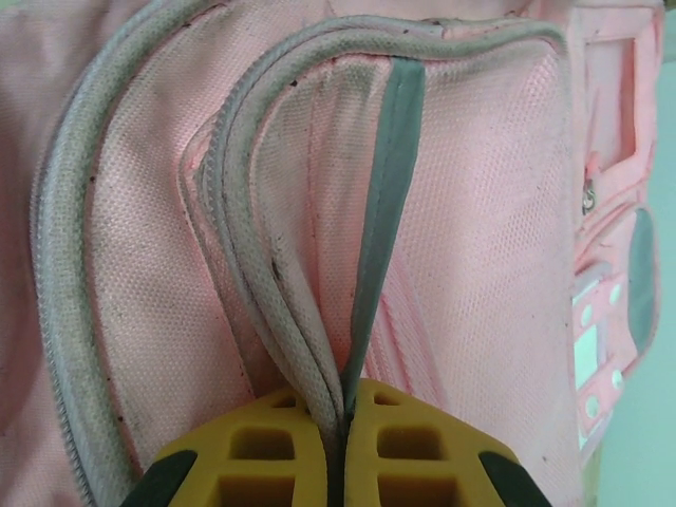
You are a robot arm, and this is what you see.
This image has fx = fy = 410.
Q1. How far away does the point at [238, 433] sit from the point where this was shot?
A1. Roughly 0.068m from the viewpoint.

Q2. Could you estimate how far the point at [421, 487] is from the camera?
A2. Maybe 0.059m.

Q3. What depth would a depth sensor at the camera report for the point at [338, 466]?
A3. The depth is 0.072m.

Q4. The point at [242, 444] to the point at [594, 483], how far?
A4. Approximately 0.524m.

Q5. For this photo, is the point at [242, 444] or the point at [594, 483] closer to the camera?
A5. The nearer one is the point at [242, 444].

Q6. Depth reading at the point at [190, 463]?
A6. The camera is 0.059m from the point at [190, 463].

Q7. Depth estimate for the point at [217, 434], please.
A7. 0.067m from the camera.

